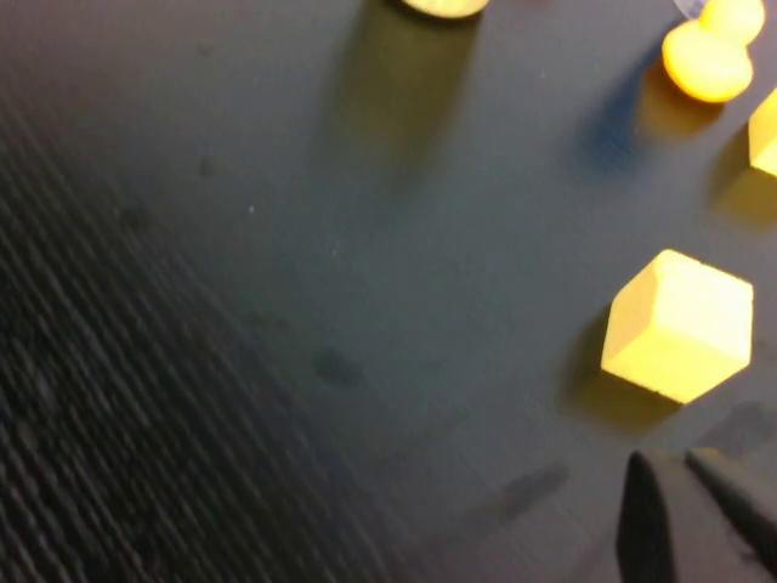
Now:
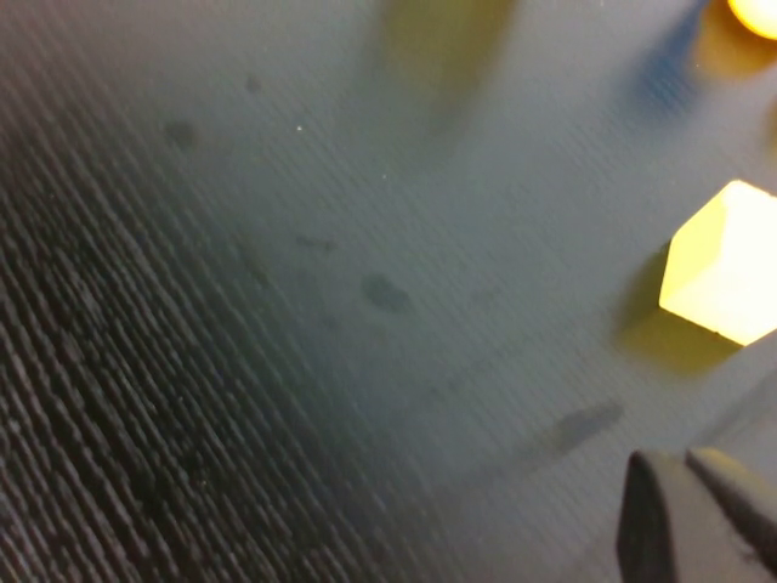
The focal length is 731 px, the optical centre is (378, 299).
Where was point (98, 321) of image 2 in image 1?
[53, 408]
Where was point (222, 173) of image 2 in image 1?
[176, 255]
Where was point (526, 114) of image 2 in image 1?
[470, 186]
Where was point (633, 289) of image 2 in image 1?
[576, 352]
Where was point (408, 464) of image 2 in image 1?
[359, 537]
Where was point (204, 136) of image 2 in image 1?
[159, 220]
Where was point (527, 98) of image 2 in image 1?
[471, 170]
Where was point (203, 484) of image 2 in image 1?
[156, 566]
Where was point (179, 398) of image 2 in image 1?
[132, 482]
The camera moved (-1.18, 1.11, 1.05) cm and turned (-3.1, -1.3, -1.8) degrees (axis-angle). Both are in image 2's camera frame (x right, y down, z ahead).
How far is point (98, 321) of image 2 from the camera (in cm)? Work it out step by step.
Match in image 1: (53, 408)
Lens distortion: small
Corrected for the turn = (53, 408) rotated by (3.1, 1.3, 1.8) degrees = (72, 357)
Parallax in y = 357 − 321 = 36 px
Pixels from centre = 357 − 299 = 58 px
Depth = (focal length × move down − pixels from centre × move ahead) ÷ parallax = (731 × 1.11 − 58 × 1.05) ÷ 36 = (811.41 − 60.9) ÷ 36 = 750.51 ÷ 36 = 20.8 cm
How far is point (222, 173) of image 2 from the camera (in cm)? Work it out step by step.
Match in image 1: (176, 255)
Lens distortion: small
Corrected for the turn = (176, 255) rotated by (3.1, 1.3, 1.8) degrees = (195, 209)
Parallax in y = 209 − 173 = 36 px
Pixels from centre = 209 − 299 = -90 px
Depth = (focal length × move down − pixels from centre × move ahead) ÷ parallax = (731 × 1.11 − (-90) × 1.05) ÷ 36 = (811.41 − (-94.5)) ÷ 36 = 905.91 ÷ 36 = 25.2 cm
